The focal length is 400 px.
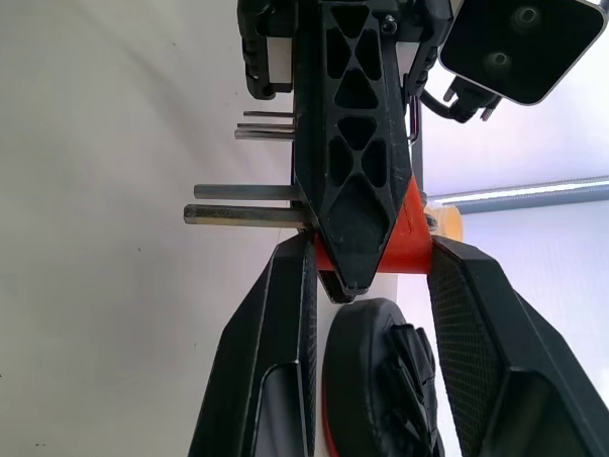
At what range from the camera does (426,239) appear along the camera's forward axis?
8.8 centimetres

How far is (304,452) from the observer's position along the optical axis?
2.59 inches

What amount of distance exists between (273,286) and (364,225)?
26mm

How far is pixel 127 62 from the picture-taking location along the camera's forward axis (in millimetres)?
179

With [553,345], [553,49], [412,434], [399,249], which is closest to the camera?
[553,345]

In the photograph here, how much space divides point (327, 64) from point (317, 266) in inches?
1.89

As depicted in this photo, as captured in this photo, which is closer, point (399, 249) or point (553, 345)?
point (553, 345)

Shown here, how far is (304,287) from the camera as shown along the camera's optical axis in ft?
0.237

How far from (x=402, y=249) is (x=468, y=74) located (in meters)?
0.094

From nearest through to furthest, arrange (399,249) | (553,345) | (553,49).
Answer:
1. (553,345)
2. (399,249)
3. (553,49)

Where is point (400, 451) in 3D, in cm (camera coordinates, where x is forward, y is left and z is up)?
(32.6, -7.8, -18.2)

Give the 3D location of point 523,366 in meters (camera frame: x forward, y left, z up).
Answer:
(0.058, -0.032, -0.020)

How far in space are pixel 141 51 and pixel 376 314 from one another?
11.45 inches

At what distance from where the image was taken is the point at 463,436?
0.073 m

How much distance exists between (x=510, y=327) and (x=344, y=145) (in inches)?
1.94

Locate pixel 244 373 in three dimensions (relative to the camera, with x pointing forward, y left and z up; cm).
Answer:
(6.1, 0.9, -2.2)

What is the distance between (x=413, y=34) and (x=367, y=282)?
0.069 m

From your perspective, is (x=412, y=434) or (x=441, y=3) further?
(x=412, y=434)

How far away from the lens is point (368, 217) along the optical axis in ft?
0.284

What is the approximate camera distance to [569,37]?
133 millimetres

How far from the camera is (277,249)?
8.3cm

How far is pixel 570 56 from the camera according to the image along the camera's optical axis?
138 mm

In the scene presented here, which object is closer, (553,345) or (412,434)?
(553,345)
